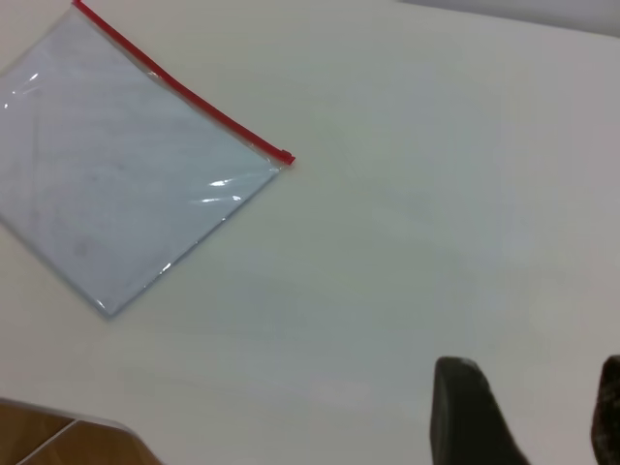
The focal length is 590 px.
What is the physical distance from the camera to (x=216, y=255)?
540mm

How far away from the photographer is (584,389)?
48.3cm

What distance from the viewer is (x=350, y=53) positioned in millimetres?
657

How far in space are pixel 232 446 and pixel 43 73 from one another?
45.0 cm

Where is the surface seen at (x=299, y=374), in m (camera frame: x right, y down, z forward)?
(-0.004, 0.113, 0.486)

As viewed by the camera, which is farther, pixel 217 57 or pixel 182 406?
pixel 217 57

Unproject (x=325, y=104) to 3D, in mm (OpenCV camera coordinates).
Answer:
(22, -141, 624)

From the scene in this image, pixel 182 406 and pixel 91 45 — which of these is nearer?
pixel 182 406

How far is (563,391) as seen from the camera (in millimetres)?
482

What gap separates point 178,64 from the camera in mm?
643

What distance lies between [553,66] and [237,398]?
19.23 inches

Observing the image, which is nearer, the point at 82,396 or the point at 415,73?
the point at 82,396

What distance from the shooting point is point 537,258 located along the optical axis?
21.43 inches

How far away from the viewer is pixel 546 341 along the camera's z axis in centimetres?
50.4

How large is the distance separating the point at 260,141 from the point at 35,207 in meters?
0.22

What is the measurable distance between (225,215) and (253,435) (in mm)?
205

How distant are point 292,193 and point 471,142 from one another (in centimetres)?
19.3

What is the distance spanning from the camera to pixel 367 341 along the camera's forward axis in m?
0.50

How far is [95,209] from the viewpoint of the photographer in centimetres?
56.0

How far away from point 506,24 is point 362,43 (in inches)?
6.54

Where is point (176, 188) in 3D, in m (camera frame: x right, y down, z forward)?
(-0.125, -0.048, 0.575)
